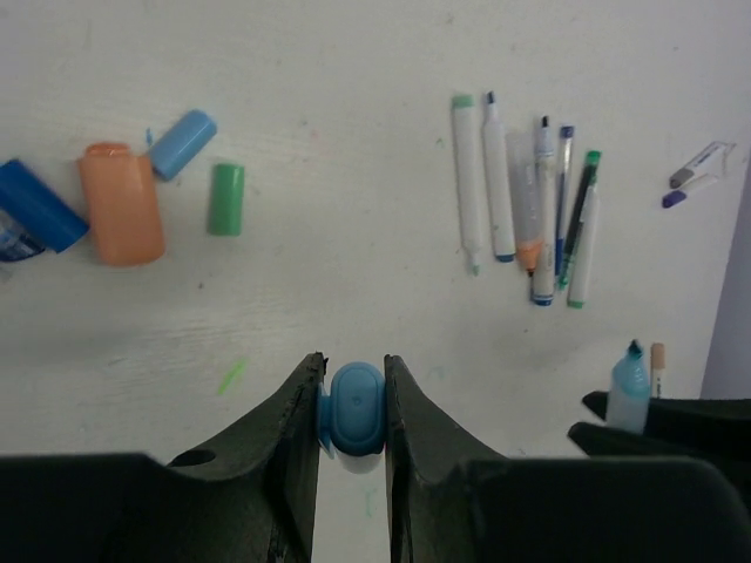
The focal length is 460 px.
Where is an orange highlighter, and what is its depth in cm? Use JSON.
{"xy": [115, 176], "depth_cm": 15.9}
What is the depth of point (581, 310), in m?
0.41
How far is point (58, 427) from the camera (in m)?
0.18
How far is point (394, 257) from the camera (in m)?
0.27
